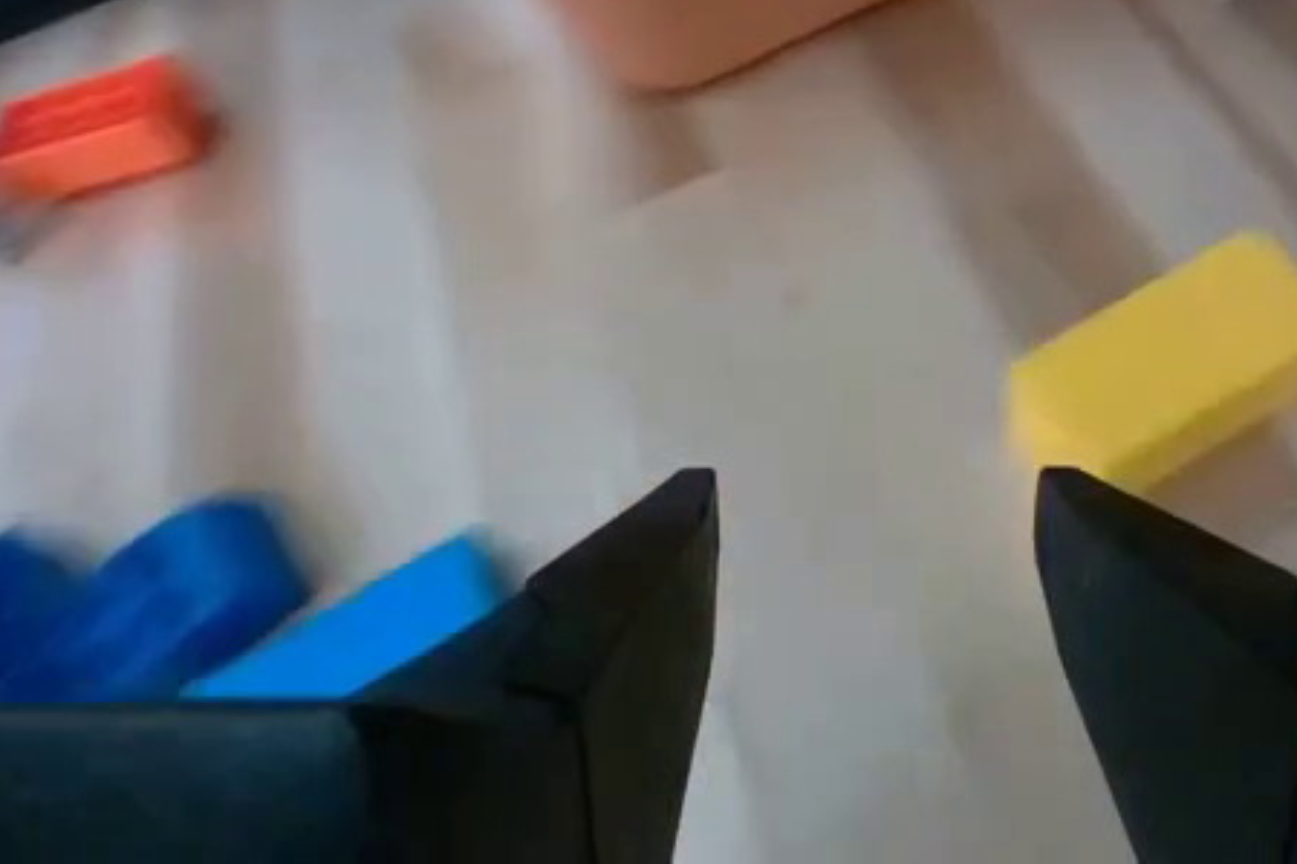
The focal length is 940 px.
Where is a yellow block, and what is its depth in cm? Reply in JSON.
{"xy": [1214, 345], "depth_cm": 18.2}
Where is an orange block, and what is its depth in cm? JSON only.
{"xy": [116, 128], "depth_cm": 30.0}
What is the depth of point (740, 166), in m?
0.27
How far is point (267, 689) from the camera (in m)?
0.20
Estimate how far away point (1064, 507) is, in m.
0.10
